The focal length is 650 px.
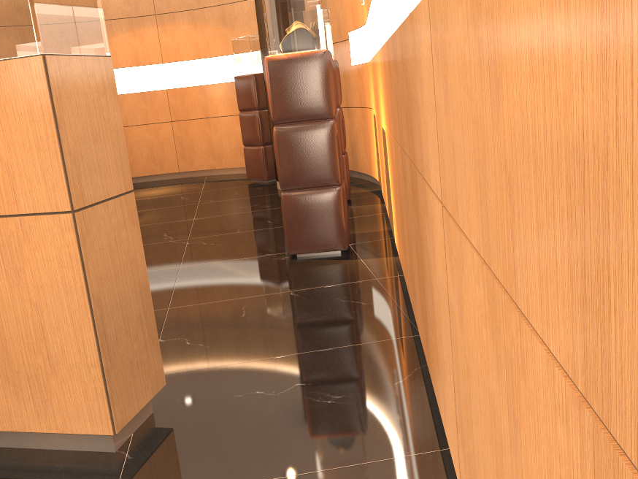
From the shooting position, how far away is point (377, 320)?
348cm

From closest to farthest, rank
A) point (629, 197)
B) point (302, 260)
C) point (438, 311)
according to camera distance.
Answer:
1. point (629, 197)
2. point (438, 311)
3. point (302, 260)

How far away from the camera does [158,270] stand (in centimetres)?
499

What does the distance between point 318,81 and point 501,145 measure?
12.4ft

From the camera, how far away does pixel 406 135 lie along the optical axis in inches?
102

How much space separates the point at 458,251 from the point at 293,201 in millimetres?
3390

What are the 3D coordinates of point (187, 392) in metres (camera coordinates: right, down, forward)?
(-0.58, 0.68, 2.88)

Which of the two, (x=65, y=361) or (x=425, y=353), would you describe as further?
(x=425, y=353)

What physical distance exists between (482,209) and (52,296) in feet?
5.61

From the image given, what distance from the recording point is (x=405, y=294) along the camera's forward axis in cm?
384

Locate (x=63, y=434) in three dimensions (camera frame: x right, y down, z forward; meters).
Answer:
(-0.98, 0.74, 2.48)

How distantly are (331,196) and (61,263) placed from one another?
108 inches

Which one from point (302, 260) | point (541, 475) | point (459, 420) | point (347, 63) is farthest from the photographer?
point (347, 63)

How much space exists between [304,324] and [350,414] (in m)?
1.04

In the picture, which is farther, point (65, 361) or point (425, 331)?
point (425, 331)

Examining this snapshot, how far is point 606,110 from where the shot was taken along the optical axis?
506 mm

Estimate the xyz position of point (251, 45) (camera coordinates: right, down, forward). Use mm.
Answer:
(-906, -2601, 8618)

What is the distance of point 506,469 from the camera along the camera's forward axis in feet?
3.58

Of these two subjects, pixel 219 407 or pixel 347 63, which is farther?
pixel 347 63

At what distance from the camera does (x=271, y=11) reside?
4.49 metres

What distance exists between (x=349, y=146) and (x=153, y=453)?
6546 millimetres

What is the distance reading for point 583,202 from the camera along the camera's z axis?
582mm

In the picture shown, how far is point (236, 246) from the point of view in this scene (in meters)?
5.49
